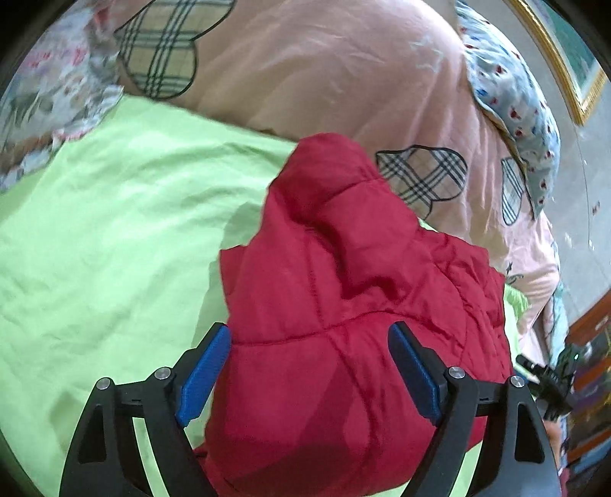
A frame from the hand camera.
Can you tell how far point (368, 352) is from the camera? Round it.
14 centimetres.
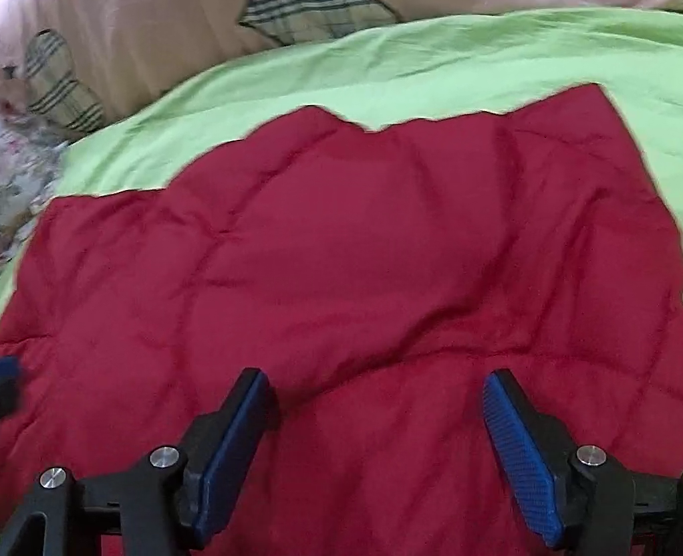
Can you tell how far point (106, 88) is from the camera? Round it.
48 centimetres.
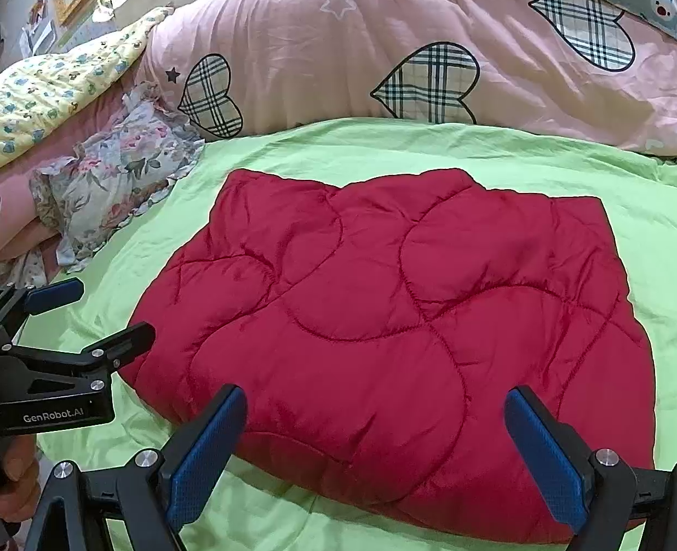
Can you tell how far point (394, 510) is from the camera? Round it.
16 centimetres.
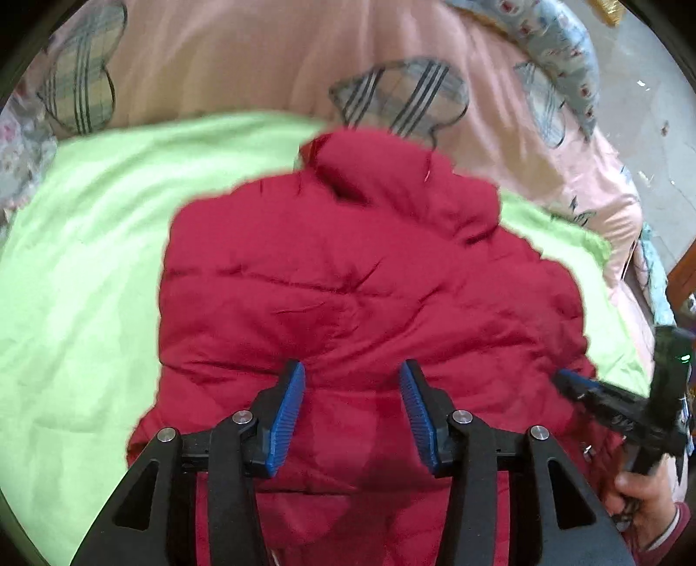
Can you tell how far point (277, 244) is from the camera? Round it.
14 centimetres.
